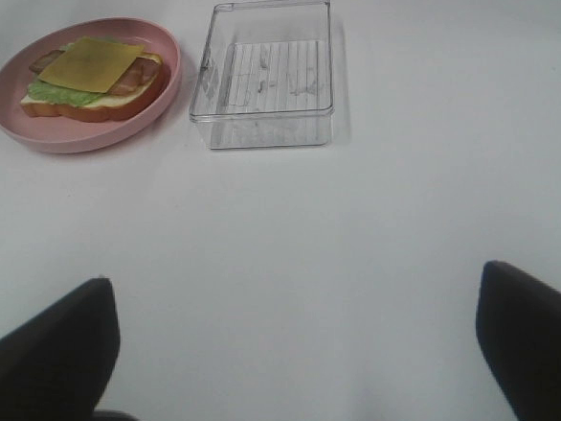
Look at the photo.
Give the horizontal offset in the image from the fingertips to the bread slice at (109, 107). Measure in cm.
Left: 17.3 centimeters.

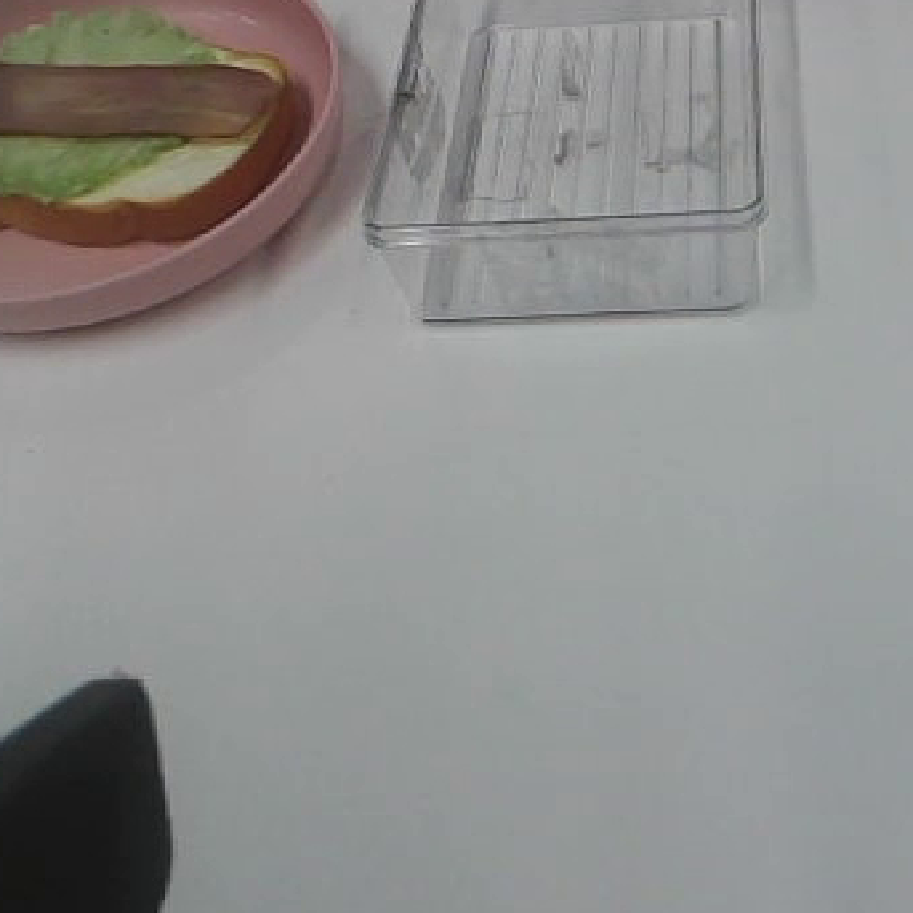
Give the horizontal offset in the image from the fingertips to the strip at (211, 99). Measure in cm.
Left: 15.5 centimeters.

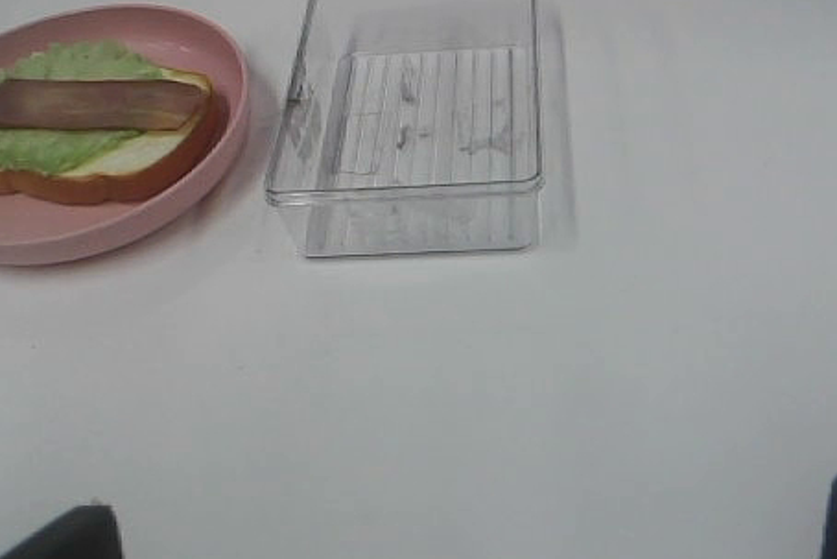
Give the horizontal offset in the image from the fingertips to the strip at (165, 104). Measure in cm.
Left: 15.2 centimeters.

